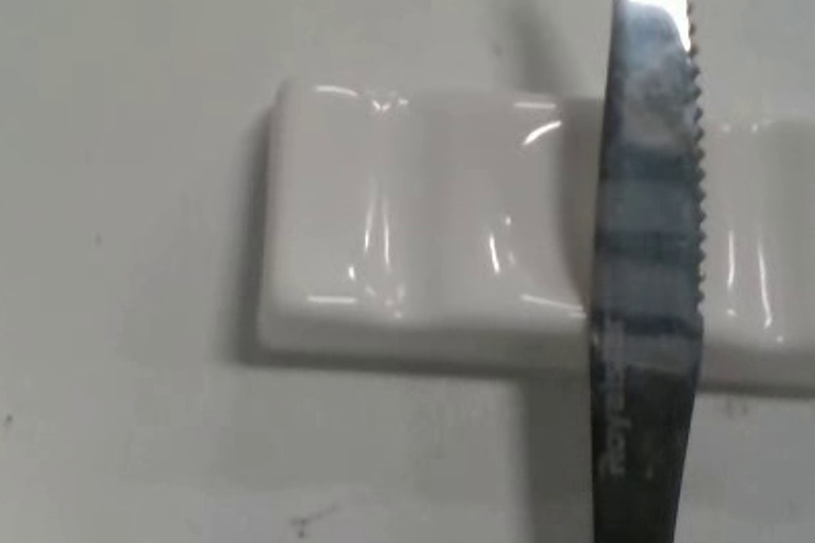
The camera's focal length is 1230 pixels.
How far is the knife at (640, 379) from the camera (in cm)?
18.6
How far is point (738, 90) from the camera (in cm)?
20.7
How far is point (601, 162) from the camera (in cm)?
18.4
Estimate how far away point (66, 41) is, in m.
0.20
